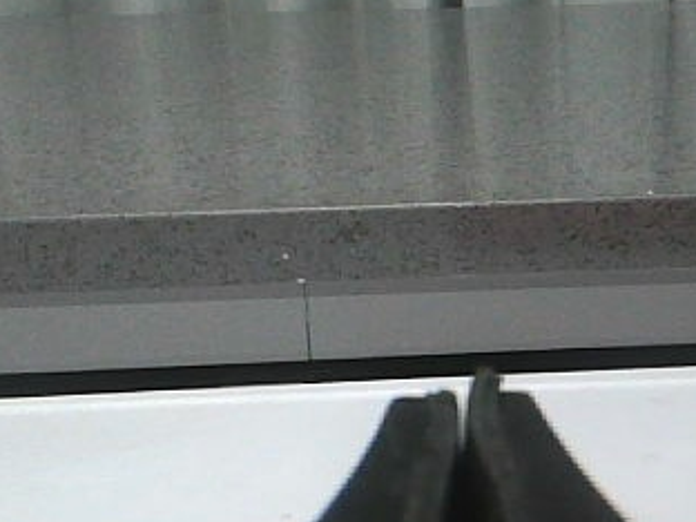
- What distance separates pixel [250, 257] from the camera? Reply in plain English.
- I'd say 56.0 cm.
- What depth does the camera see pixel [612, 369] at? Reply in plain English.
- I'd say 58.4 cm.
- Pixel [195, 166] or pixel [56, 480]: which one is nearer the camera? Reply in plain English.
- That's pixel [56, 480].
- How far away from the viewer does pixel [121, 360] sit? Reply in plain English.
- About 59.2 cm.
